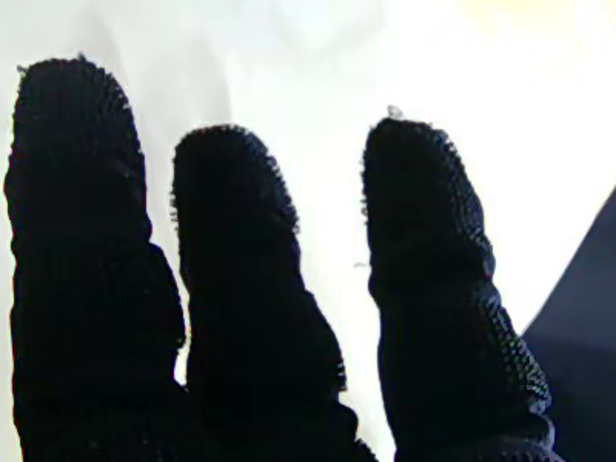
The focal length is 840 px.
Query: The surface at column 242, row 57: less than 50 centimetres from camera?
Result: No.
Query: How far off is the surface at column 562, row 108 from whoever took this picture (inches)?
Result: 49.4 inches.
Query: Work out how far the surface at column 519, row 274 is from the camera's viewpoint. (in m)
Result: 1.233 metres.
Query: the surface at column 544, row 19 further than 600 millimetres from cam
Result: Yes.
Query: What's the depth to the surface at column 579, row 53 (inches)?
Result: 50.0 inches.
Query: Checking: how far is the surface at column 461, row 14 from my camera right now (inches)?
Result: 43.0 inches.
